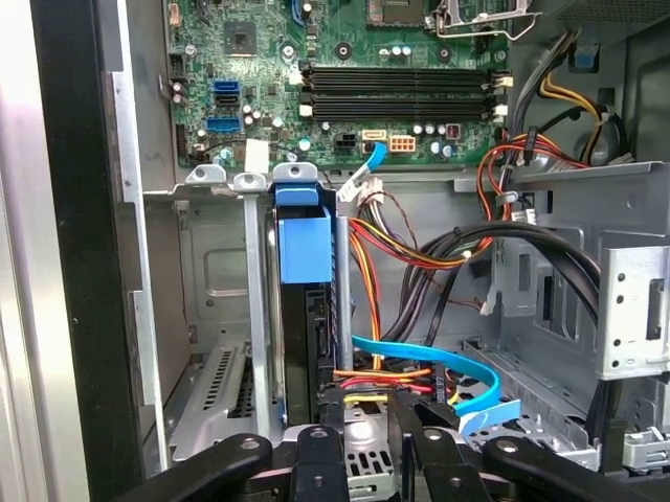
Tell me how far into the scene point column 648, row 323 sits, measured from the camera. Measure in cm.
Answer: I'd say 19.1 cm.
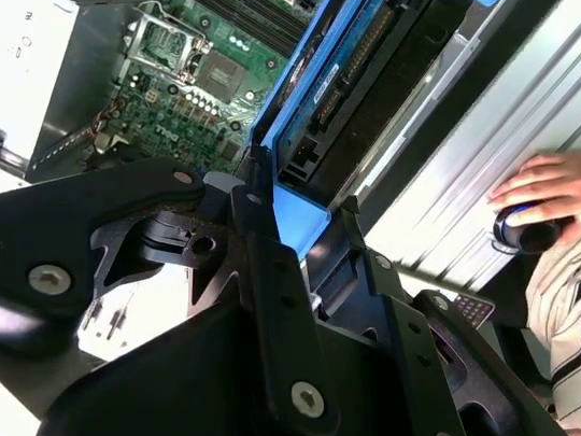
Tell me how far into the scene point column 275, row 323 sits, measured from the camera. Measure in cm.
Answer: I'd say 7.5 cm.
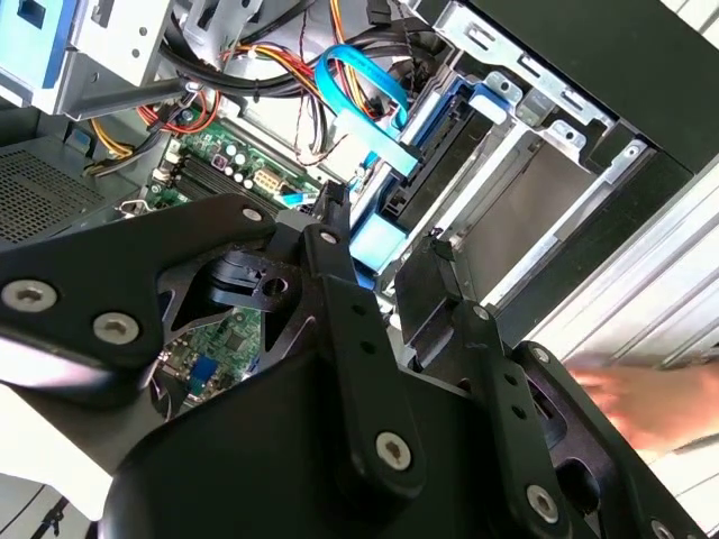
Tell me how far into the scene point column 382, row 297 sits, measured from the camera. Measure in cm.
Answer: I'd say 24.7 cm.
